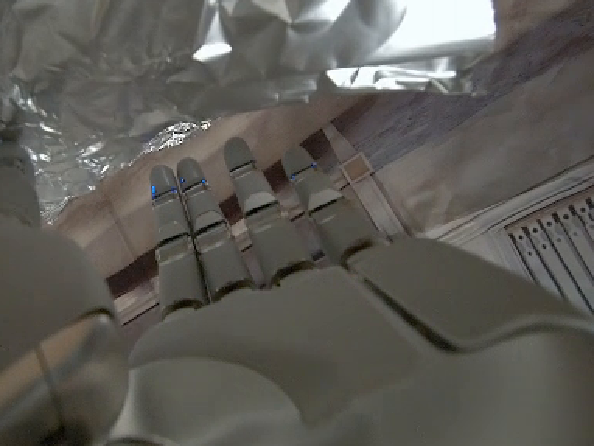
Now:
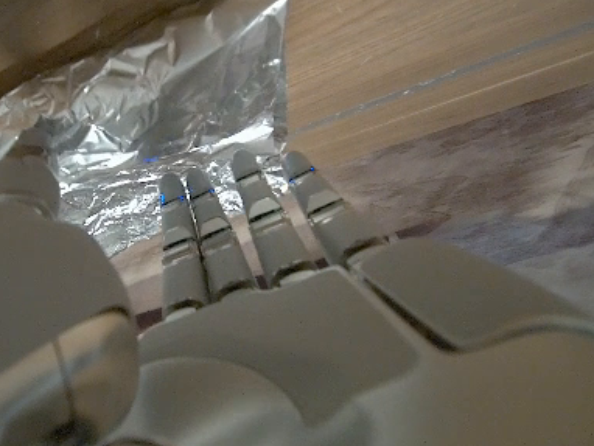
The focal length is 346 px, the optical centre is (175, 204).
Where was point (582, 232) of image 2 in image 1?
[538, 57]
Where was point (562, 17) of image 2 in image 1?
out of view
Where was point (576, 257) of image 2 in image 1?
[537, 89]
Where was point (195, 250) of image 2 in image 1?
moved
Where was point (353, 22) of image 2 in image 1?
out of view
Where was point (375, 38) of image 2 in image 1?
out of view
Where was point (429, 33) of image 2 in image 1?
out of view
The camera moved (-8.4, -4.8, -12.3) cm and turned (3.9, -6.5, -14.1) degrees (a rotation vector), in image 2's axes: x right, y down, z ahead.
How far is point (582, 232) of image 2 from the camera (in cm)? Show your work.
In image 1: (538, 57)
Lens distortion: small, but non-square pixels can throw off triangulation
Depth by eye ≈ 43.3 cm
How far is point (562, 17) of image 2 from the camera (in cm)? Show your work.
In image 1: out of view, so can't triangulate
Depth by eye ≈ 24.1 cm
